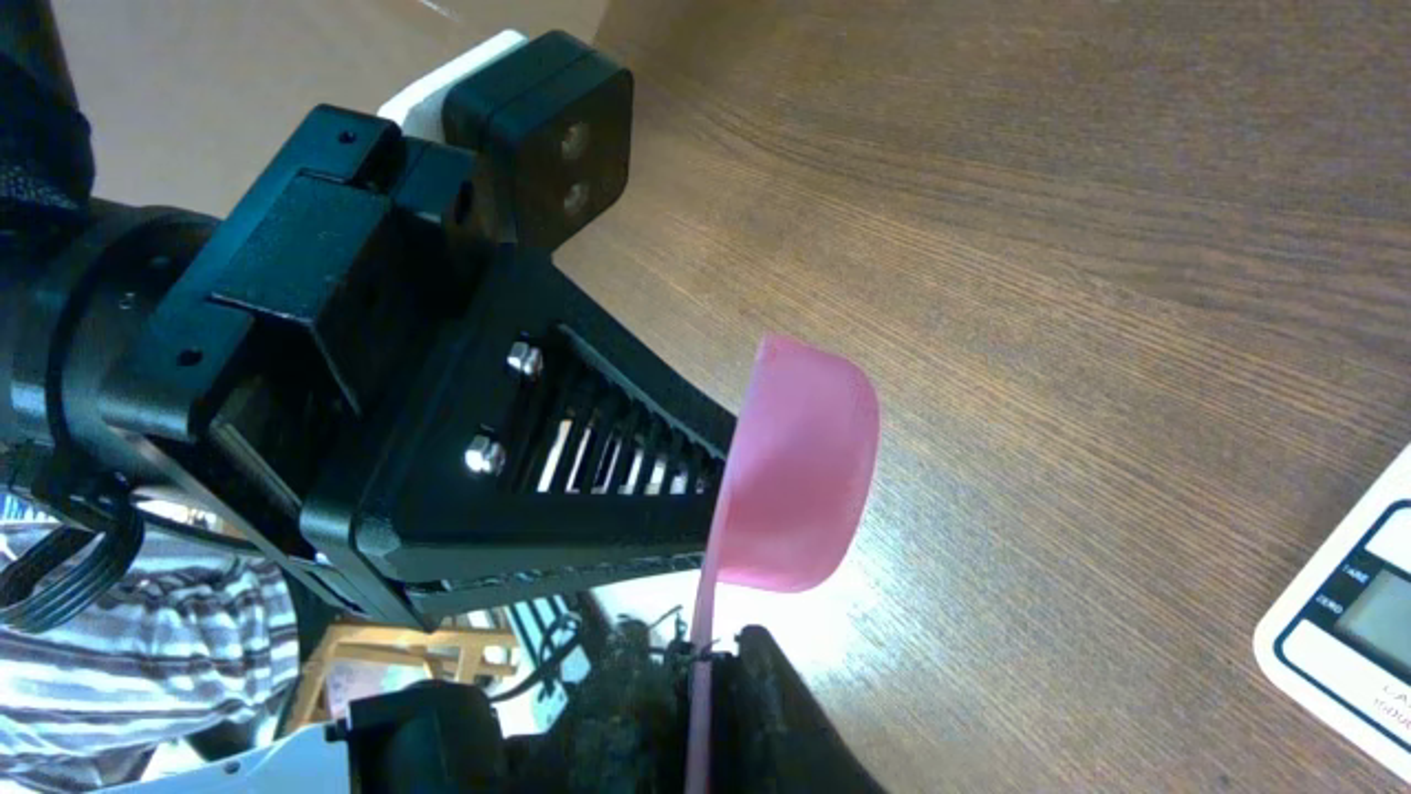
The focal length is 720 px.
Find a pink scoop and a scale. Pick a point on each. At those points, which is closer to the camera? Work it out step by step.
Pink scoop: at (801, 462), depth ≈ 12.1 cm
Scale: at (1334, 627), depth ≈ 19.5 cm
Comparison: 12.1 < 19.5
Answer: pink scoop
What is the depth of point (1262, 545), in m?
0.224
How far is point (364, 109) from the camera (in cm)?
69.8
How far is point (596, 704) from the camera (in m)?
0.070
